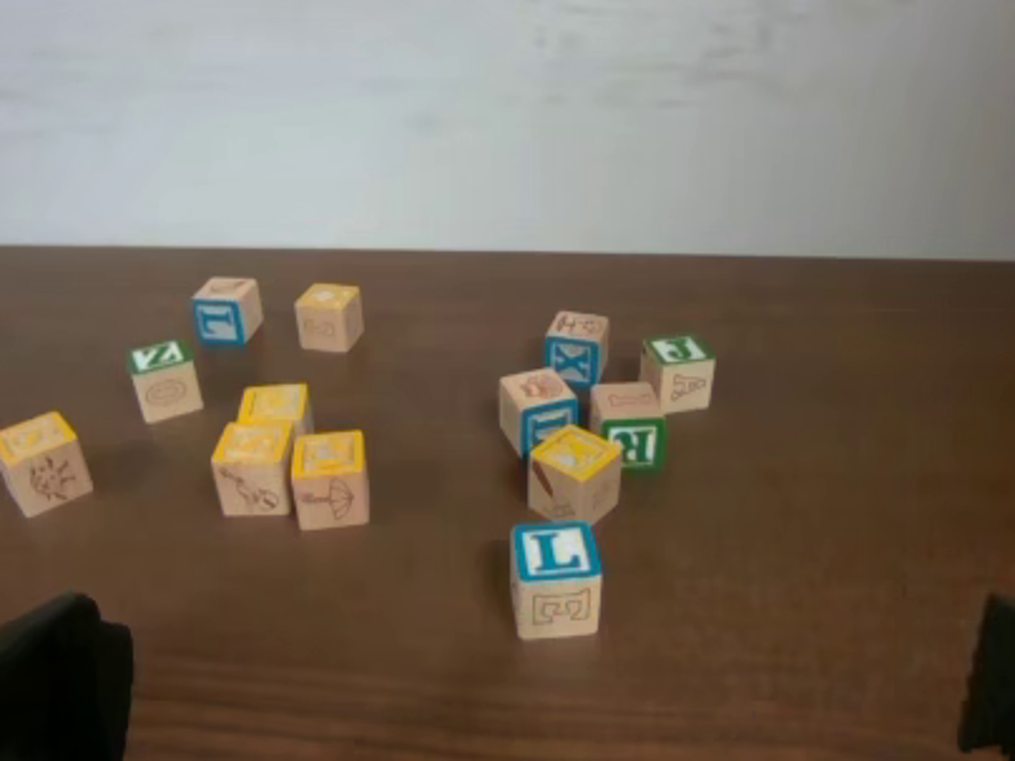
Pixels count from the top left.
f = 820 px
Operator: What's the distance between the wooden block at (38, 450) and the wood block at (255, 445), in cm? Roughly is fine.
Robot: 10 cm
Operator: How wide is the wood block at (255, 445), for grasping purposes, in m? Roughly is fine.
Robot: 0.03 m
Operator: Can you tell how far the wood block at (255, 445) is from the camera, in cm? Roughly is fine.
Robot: 36 cm
